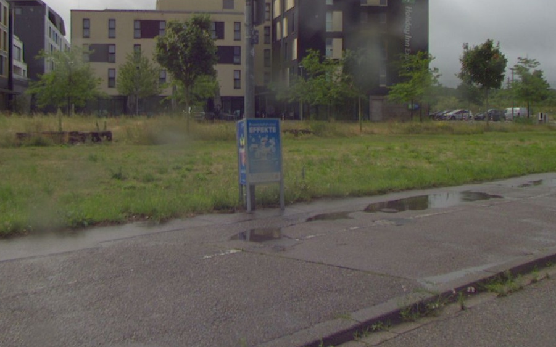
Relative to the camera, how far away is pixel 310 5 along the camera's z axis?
226 ft

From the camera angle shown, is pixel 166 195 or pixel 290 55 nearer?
pixel 166 195

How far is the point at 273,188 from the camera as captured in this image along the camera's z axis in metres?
9.36

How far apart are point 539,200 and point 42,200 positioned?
767cm

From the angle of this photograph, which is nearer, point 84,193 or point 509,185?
point 84,193

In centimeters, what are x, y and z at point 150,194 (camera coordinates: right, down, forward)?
(-189, 31, 902)

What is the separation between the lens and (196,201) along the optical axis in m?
8.65

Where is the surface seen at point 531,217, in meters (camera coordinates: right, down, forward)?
(3.25, 0.52, 8.64)

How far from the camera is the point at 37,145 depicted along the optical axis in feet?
66.6

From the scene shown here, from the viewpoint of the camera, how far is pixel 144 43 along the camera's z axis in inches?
2921

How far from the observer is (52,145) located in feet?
68.0

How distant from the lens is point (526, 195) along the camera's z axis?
36.1ft

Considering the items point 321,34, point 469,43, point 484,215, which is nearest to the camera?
point 484,215

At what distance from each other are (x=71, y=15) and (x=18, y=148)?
5828 cm

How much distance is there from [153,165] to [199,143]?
10112 millimetres

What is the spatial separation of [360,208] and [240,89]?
6960 centimetres

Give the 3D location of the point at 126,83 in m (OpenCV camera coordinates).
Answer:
(-15.08, -8.59, 59.34)

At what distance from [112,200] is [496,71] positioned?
1449 inches

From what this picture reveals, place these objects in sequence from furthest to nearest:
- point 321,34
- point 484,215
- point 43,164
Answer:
1. point 321,34
2. point 43,164
3. point 484,215

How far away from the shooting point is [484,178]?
44.2 ft

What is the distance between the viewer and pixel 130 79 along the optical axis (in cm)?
5958

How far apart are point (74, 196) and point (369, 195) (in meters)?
4.78

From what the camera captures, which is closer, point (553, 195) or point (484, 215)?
point (484, 215)
